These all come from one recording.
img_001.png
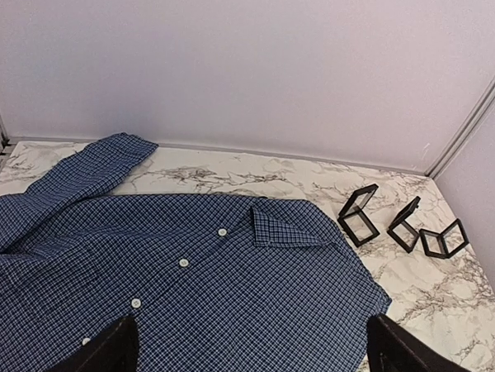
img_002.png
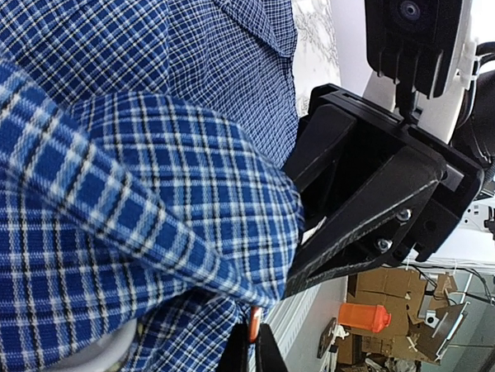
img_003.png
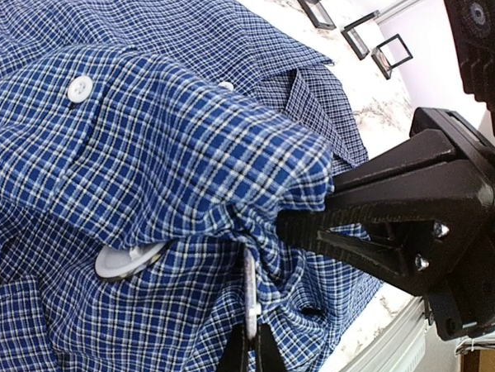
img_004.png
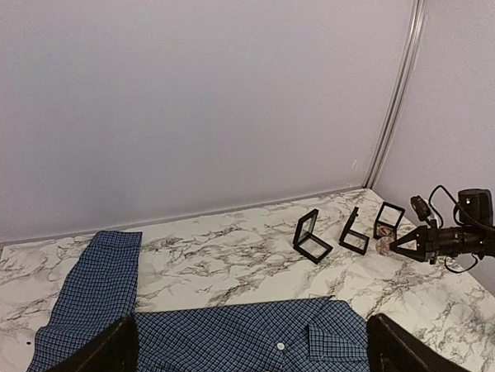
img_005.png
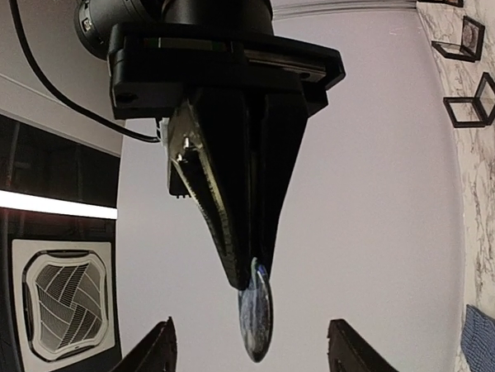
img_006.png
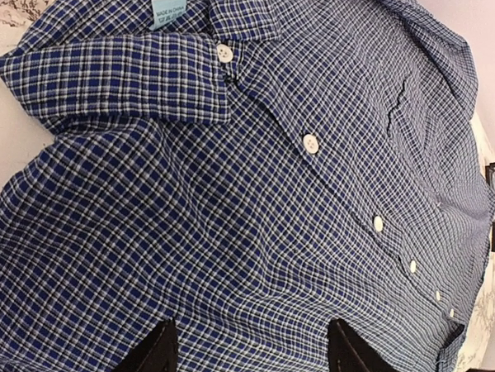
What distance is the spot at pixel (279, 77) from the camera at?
approximately 18.4 centimeters
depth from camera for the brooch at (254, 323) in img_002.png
approximately 7.8 centimeters
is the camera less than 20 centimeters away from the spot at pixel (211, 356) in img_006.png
yes
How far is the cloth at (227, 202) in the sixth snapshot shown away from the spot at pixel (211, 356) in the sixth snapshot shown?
approximately 9.2 centimeters
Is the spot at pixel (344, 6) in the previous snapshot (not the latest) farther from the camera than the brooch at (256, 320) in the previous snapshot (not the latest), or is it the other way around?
the spot at pixel (344, 6) in the previous snapshot (not the latest)
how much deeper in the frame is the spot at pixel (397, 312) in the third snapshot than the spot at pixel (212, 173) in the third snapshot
approximately 25.6 centimeters
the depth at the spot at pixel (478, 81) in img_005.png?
approximately 37.3 centimeters
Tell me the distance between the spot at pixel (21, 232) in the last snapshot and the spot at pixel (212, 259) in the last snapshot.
approximately 10.2 centimeters
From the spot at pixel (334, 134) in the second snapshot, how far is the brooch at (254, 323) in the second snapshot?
approximately 8.2 centimeters
